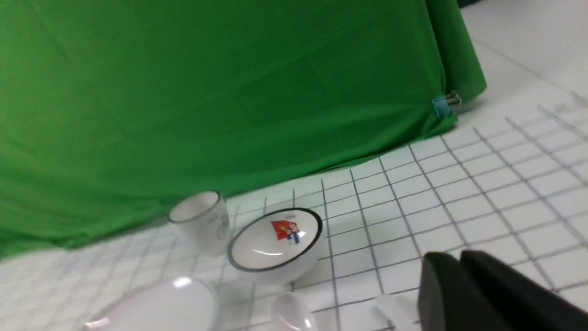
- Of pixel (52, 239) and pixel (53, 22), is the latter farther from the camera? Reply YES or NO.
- NO.
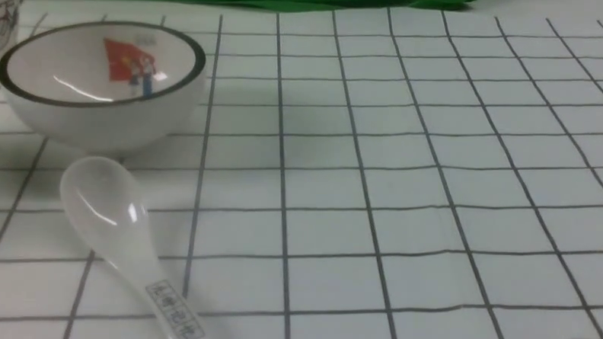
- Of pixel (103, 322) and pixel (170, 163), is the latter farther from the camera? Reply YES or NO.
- YES.
